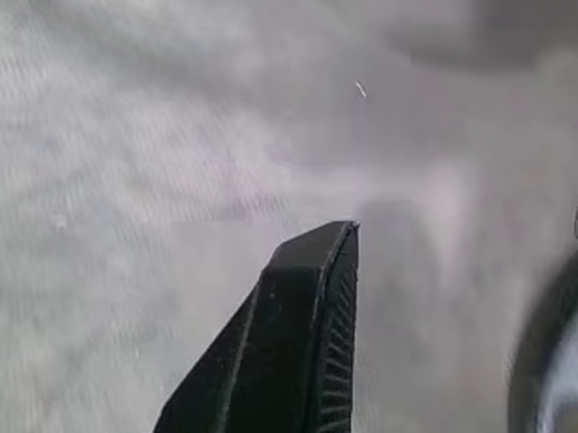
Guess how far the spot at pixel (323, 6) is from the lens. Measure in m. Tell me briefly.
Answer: 0.126 m or so.
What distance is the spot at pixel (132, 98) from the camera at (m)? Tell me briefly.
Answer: Estimated at 0.120 m.
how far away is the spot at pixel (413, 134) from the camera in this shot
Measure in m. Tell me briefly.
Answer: Close to 0.132 m.
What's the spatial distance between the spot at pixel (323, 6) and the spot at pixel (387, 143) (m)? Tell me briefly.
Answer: Approximately 0.026 m.
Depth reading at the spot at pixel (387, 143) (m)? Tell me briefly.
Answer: Somewhere near 0.131 m.
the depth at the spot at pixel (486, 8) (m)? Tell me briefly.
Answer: Estimated at 0.133 m.
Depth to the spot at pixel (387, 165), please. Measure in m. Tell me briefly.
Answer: 0.131 m from the camera.
